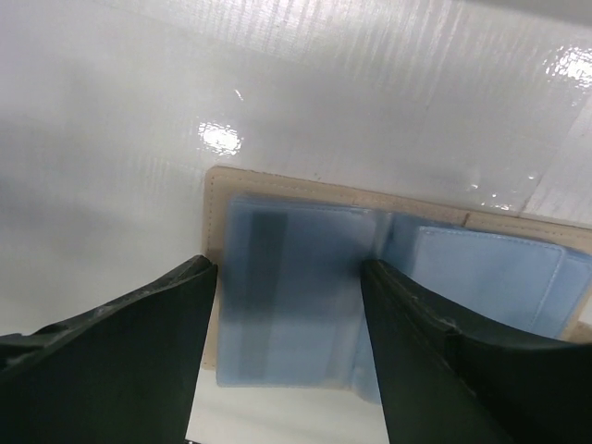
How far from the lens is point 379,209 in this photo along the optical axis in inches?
5.62

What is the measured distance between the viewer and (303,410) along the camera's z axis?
198 mm

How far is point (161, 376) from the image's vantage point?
9.0 cm

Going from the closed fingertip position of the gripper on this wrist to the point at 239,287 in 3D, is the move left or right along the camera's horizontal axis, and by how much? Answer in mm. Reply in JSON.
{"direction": "left", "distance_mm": 21}

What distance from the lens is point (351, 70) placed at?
0.125 metres

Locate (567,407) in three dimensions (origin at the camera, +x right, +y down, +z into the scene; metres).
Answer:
(0.033, 0.023, 0.044)

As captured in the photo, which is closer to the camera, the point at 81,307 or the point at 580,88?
the point at 580,88

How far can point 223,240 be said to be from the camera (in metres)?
0.158

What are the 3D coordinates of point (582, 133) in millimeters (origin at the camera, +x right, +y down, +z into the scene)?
(101, -30, 125)

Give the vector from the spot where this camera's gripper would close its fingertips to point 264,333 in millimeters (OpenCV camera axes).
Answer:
(-11, 33, 16)

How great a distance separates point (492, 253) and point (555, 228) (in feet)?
0.083

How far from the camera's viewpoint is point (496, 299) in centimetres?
14.9

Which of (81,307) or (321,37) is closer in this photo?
(321,37)

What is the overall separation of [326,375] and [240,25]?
15.6 cm

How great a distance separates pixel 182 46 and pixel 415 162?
9.4 cm

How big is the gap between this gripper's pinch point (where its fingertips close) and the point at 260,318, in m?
0.031

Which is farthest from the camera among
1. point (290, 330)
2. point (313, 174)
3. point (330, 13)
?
point (290, 330)

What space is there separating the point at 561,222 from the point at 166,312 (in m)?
0.146

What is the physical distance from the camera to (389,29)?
119 millimetres

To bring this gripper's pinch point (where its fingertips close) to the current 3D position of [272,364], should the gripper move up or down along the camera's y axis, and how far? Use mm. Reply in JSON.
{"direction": "down", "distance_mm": 51}

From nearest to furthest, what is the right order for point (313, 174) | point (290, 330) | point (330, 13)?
point (330, 13), point (313, 174), point (290, 330)

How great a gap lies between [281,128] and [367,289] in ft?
0.226

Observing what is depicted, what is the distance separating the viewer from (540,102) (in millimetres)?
123

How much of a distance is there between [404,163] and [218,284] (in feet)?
0.304

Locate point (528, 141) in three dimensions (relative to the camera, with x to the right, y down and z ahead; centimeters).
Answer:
(8.4, -2.8, 12.8)

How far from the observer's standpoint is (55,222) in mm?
164

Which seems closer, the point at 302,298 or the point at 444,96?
the point at 444,96
